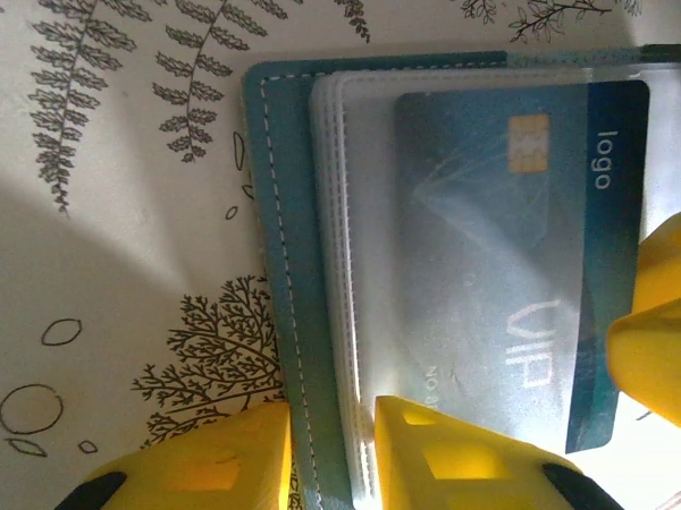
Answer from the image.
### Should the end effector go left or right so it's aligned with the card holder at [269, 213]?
left

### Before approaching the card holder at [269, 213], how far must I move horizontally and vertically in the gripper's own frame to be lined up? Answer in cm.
left: 1.2 and up: 4.3

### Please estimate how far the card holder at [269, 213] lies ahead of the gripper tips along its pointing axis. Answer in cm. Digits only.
1.0

